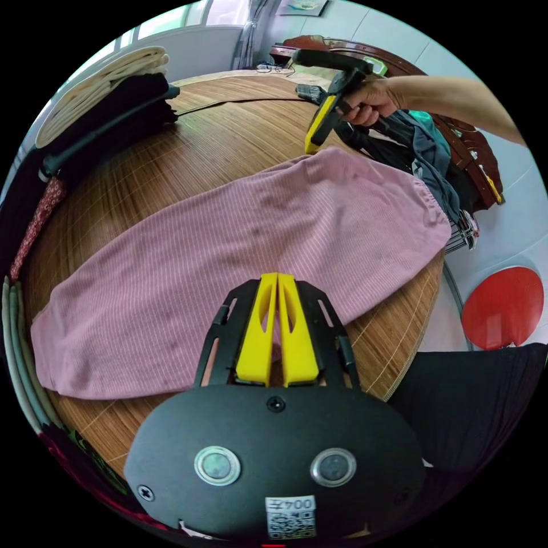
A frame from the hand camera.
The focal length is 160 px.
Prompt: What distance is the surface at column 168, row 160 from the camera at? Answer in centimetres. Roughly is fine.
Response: approximately 25 cm

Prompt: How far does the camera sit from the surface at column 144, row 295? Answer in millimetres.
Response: approximately 164 mm

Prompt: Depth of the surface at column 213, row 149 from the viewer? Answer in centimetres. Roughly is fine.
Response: approximately 28 cm

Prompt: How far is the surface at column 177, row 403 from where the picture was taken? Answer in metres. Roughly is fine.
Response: approximately 0.04 m

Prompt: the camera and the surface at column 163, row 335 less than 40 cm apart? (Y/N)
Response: Y

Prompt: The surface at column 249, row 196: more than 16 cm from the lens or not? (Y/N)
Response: Y

